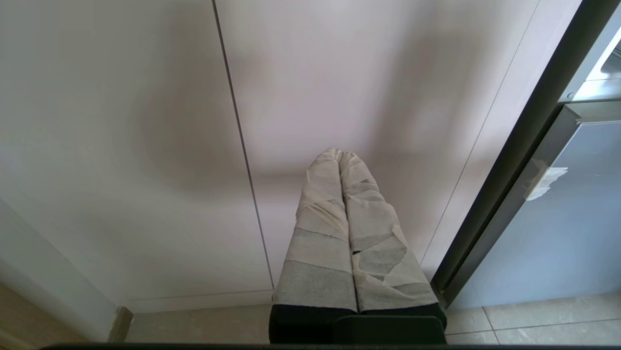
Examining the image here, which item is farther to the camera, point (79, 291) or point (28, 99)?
point (79, 291)

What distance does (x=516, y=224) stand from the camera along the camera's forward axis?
0.73 metres

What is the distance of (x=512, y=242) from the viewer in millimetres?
791

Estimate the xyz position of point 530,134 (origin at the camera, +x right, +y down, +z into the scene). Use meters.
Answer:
(0.435, -0.080, 0.642)

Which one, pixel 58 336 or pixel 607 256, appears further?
pixel 607 256

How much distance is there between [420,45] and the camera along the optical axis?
49.5 centimetres

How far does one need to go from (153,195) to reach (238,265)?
1.131ft

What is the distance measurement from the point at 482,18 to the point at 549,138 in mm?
282

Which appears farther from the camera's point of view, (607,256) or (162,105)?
(607,256)

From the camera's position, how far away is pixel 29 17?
40.5 cm

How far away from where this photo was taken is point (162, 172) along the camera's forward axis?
0.61 metres

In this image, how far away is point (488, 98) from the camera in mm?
581

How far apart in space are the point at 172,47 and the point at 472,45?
45.2cm

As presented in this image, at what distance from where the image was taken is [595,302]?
1117 millimetres

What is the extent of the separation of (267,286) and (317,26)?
79.5 centimetres

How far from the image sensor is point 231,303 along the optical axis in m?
1.06

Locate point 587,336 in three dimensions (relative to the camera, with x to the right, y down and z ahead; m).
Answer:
(0.899, 0.522, 1.046)
